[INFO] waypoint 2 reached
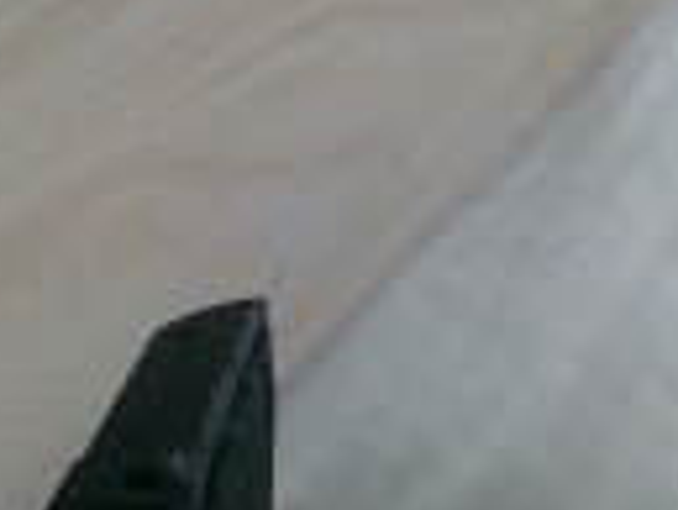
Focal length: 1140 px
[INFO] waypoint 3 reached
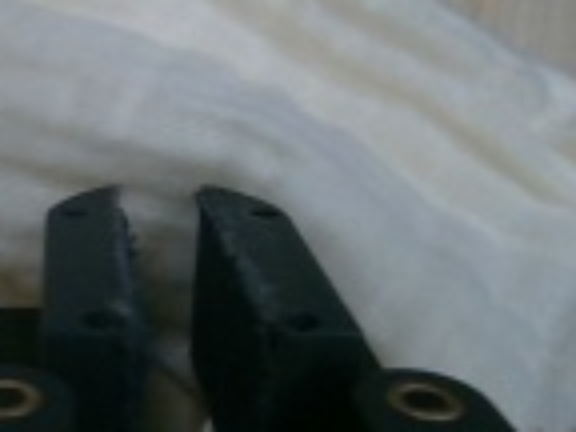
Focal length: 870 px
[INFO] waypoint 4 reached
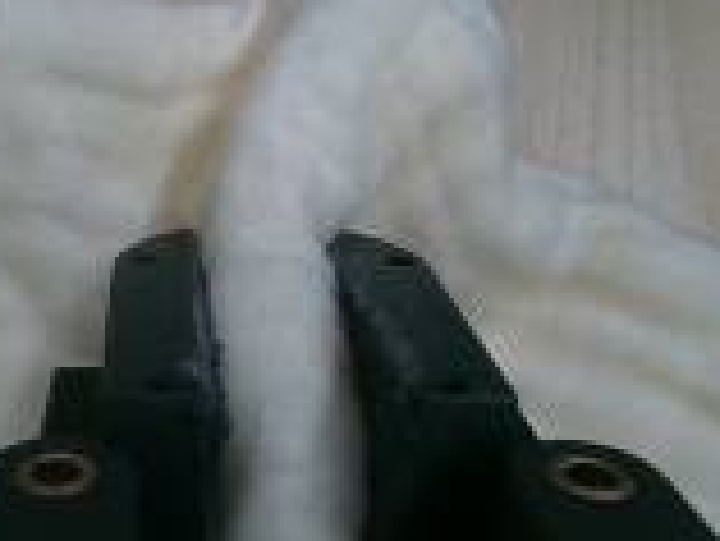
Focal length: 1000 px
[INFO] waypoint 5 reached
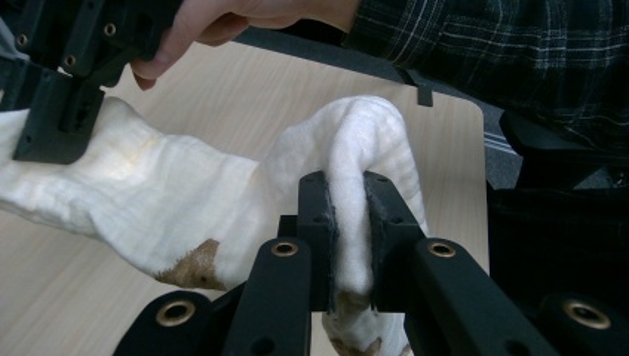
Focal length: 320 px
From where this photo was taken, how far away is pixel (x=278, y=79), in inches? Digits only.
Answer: 18.1
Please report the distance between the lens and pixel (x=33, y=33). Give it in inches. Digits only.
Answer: 5.3
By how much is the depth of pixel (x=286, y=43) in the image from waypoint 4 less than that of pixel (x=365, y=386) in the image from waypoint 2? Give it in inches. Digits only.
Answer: 1.1
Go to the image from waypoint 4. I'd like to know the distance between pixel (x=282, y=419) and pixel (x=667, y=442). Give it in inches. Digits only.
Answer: 1.6
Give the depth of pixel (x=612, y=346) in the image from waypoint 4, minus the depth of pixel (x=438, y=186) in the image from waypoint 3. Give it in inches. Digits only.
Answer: -0.8
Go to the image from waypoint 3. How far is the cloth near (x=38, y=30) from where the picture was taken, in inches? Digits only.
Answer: 4.4
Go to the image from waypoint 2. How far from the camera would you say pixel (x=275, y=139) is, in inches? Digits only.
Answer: 6.5
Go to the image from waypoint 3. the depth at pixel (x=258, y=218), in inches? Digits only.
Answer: 3.9
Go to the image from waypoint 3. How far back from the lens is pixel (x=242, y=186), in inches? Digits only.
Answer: 4.4
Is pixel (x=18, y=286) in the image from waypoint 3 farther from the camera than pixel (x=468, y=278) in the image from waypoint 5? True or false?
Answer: true
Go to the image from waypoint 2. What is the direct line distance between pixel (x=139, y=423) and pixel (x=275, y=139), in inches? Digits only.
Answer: 3.5
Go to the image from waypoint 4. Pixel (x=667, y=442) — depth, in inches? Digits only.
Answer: 4.1
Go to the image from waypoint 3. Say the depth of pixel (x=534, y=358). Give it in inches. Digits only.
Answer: 4.5
